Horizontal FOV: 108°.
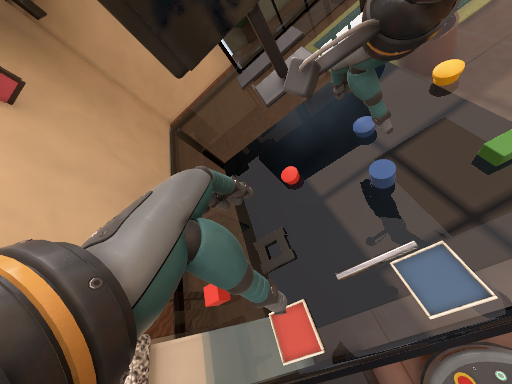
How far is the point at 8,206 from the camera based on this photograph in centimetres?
98.2

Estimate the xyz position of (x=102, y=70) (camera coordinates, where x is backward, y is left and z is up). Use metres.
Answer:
(-2.215, 1.811, 1.433)

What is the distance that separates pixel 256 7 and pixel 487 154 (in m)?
0.695

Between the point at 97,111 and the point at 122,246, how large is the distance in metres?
2.468

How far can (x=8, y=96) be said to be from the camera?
1213 mm

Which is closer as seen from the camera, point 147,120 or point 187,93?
point 147,120

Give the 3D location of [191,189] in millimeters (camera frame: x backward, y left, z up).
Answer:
(-109, 37, 1)

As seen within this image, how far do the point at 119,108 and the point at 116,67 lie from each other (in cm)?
54.3

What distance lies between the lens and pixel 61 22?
185.5 cm

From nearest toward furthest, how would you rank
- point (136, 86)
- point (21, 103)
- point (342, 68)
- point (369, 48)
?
point (369, 48) < point (342, 68) < point (21, 103) < point (136, 86)

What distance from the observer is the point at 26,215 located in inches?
40.15

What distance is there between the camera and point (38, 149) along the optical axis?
124.2cm

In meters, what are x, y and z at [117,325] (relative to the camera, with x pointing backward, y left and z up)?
(-0.053, 0.039, -0.038)

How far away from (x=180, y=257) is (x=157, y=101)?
3.163 m

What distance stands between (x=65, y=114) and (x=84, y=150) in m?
0.361

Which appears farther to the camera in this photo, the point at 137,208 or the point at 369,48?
the point at 369,48

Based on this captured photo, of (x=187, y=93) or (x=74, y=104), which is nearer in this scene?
(x=74, y=104)

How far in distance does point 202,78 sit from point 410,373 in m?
3.228

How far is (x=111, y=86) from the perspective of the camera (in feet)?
7.362

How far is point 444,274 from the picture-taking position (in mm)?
324

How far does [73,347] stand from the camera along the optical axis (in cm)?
4.4

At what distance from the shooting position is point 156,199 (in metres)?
0.094

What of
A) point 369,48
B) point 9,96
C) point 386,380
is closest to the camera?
point 369,48
